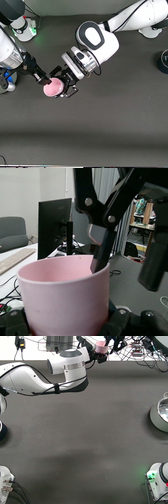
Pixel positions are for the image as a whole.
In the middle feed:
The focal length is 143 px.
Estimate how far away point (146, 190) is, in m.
0.114
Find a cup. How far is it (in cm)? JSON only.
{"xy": [65, 299], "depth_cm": 8.5}
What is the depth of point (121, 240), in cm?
127.9
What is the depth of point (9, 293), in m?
0.739
